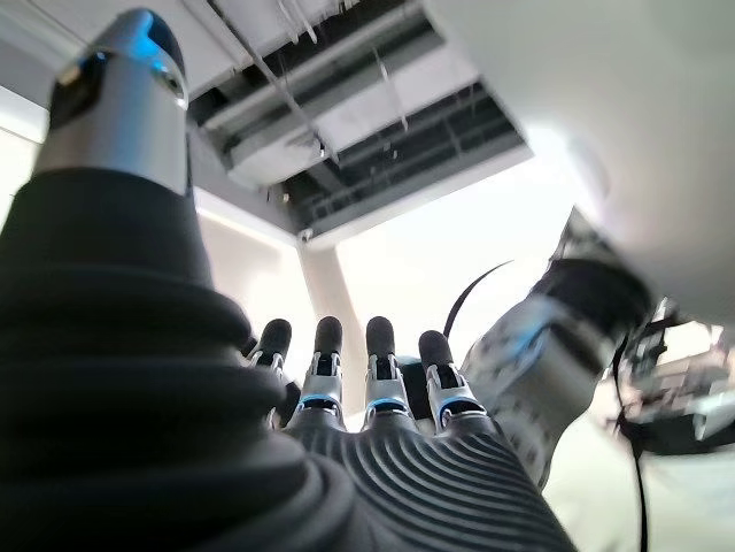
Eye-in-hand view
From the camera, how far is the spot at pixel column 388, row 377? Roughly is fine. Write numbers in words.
one hundred twenty-four millimetres
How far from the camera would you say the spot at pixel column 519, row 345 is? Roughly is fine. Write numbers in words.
two hundred thirteen millimetres
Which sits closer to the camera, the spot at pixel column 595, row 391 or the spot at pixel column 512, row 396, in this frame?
the spot at pixel column 512, row 396
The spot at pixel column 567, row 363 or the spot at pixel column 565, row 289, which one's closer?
the spot at pixel column 567, row 363
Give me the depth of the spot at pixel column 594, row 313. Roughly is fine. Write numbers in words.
two hundred thirty-seven millimetres
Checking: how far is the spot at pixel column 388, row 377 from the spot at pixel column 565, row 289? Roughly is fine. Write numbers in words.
one hundred eighty-three millimetres
